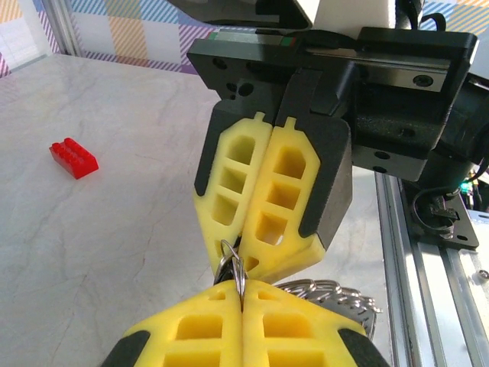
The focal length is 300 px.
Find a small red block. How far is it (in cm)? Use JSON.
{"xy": [69, 153], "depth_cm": 38.5}
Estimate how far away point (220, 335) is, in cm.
7.2
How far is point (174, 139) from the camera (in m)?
0.456
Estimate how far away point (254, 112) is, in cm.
11.0
